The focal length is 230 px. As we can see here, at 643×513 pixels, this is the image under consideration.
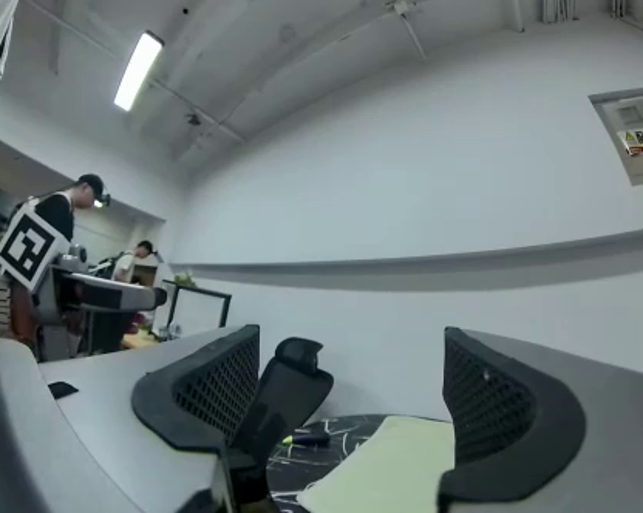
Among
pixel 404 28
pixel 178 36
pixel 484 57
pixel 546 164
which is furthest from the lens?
pixel 178 36

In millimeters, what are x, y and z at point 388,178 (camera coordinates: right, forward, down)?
(398, 1284, -456)

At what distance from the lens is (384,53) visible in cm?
143.2

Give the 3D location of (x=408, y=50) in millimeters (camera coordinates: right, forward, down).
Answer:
(693, 1356, -1652)

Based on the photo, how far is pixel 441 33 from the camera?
44.67 inches

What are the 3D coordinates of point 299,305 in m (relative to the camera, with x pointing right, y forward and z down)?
(-0.161, 1.690, 0.351)

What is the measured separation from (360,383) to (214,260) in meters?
1.872

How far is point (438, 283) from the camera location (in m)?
1.116

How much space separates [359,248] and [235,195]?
1.778 metres

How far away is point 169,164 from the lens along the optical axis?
11.222ft

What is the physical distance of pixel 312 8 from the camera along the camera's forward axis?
1.260 m

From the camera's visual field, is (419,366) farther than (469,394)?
Yes

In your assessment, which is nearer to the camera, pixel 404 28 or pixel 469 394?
pixel 469 394

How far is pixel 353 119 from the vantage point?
161.9 cm

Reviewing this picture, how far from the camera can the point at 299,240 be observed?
1.634 metres

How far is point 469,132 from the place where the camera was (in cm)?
101.1

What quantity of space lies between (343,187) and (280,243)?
636 mm

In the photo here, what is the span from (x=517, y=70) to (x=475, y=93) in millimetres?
334

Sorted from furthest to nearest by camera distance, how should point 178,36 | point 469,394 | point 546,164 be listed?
point 178,36 → point 546,164 → point 469,394

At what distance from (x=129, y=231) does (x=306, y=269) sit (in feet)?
12.965

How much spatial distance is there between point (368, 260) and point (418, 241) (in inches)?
11.40

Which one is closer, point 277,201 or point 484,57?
point 484,57

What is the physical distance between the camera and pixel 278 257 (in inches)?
67.80
